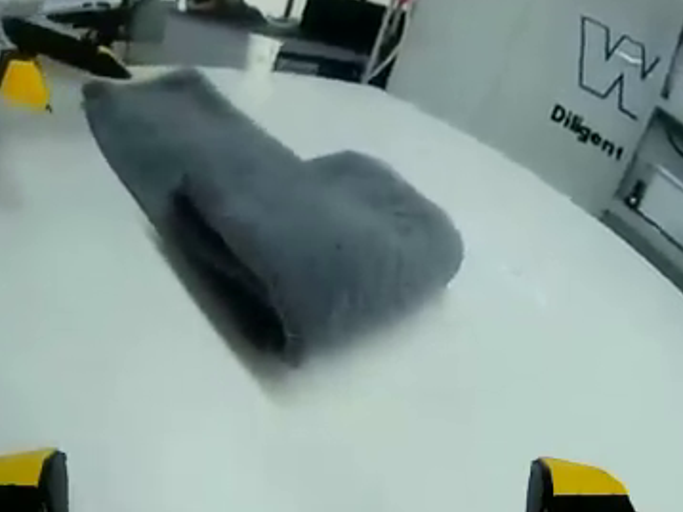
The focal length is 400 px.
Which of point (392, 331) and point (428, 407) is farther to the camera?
point (392, 331)

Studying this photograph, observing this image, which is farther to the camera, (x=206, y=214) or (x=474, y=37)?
(x=474, y=37)

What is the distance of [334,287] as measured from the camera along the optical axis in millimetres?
198

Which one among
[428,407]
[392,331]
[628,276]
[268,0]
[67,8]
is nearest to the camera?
[428,407]

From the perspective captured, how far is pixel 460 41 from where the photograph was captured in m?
2.355

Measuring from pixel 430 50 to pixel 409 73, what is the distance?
23.3 cm

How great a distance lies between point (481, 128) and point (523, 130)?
290 millimetres

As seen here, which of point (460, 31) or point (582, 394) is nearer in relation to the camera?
point (582, 394)

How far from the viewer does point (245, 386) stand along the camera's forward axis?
0.177 meters

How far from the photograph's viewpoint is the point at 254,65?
747mm

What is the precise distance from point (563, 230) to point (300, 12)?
419.9 cm

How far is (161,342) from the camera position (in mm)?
180

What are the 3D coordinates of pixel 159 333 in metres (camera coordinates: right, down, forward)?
(-0.090, 0.038, 0.184)

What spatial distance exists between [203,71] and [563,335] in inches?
29.52

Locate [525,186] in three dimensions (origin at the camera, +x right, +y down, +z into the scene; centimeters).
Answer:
(36.3, -13.7, 72.7)

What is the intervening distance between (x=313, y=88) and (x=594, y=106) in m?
2.069

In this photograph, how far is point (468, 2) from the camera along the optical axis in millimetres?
2223

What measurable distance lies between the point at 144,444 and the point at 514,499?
18.1cm

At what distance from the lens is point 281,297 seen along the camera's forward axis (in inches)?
7.01

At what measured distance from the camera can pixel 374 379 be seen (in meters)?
0.209

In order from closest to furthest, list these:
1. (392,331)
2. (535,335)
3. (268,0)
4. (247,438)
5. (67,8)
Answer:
(247,438), (392,331), (535,335), (67,8), (268,0)

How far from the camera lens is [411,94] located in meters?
2.673

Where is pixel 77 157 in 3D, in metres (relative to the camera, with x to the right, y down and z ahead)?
(-0.233, -0.093, 0.299)
